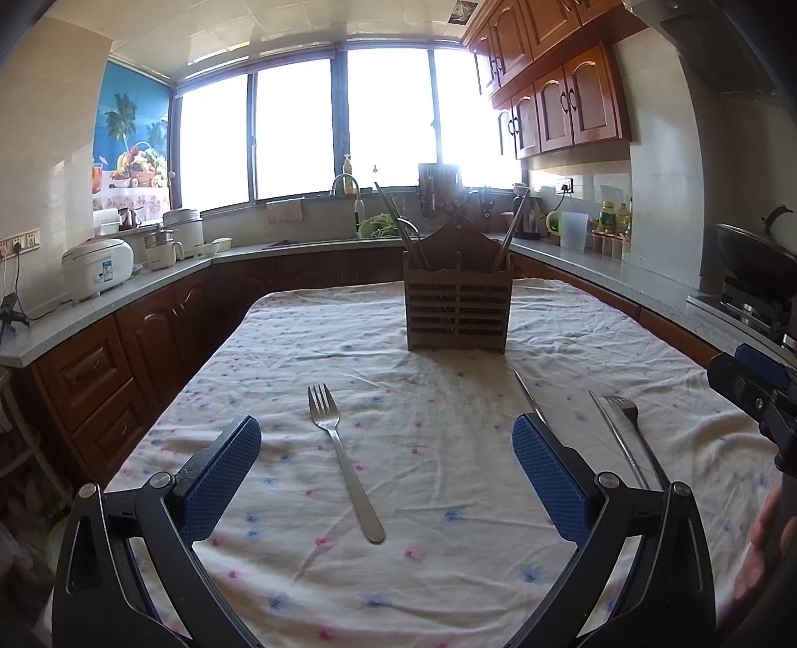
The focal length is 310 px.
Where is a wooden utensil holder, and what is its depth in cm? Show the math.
Position in the image: (455, 309)
Edges: (405, 301), (510, 303)
Apparent span = sqrt((510 - 405)^2 + (303 - 301)^2) = 105 px
Real span ≈ 14.1 cm
Depth = focal length * real span / apparent span = 310 * 14.1 / 105 = 41.6 cm
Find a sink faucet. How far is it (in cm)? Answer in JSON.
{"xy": [358, 203], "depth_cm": 166.9}
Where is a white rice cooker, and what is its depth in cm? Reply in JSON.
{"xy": [184, 221], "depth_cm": 142.7}
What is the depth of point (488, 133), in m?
1.74
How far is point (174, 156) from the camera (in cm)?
167.8
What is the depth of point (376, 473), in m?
0.23
